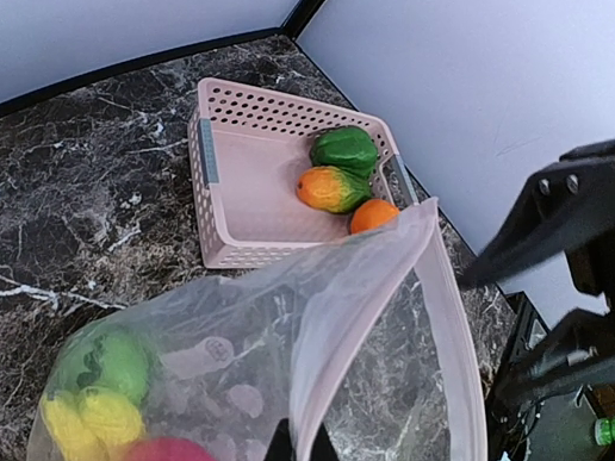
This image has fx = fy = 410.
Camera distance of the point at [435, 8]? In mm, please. around 610 millimeters
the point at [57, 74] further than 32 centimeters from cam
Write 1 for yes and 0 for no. 1
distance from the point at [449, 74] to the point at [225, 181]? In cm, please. around 44.4 centimeters
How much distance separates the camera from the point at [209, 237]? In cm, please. around 40.3 centimeters
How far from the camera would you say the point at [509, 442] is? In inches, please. around 21.8 inches
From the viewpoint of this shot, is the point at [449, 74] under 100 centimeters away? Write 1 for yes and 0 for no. 1
